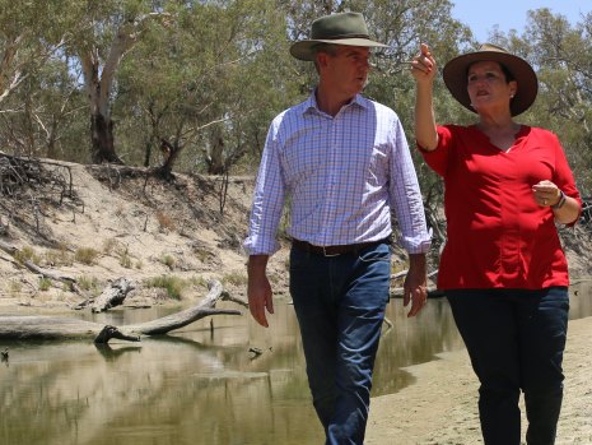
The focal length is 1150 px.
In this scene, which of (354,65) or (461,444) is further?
(461,444)

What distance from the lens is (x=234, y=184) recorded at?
115 feet

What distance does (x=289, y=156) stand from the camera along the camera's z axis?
16.8 ft

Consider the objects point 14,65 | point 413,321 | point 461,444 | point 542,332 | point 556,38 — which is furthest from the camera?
point 556,38

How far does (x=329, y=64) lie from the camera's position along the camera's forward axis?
5170 millimetres

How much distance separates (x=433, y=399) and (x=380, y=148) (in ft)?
17.0

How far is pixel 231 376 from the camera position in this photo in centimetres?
1157

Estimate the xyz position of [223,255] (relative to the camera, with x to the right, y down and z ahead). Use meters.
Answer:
(-1.81, 0.83, 28.90)

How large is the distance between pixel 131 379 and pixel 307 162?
22.7ft

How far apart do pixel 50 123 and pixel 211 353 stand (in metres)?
32.8

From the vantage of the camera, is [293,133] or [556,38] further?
[556,38]

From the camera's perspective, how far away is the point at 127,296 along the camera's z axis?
2216cm

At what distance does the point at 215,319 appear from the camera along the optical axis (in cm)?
1829

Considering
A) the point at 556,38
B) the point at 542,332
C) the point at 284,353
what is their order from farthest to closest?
1. the point at 556,38
2. the point at 284,353
3. the point at 542,332

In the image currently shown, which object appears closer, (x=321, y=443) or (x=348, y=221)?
(x=348, y=221)

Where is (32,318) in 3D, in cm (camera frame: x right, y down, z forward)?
(-318, 115, 1406)

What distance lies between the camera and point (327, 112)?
5.13m

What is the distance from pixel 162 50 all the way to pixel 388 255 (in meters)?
27.0

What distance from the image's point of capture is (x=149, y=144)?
109 ft

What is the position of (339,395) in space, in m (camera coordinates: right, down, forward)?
(0.18, 0.73, 4.85)

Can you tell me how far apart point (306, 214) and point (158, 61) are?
26.4 meters

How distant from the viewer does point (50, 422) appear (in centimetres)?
926

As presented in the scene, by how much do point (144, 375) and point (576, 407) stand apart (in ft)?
17.7
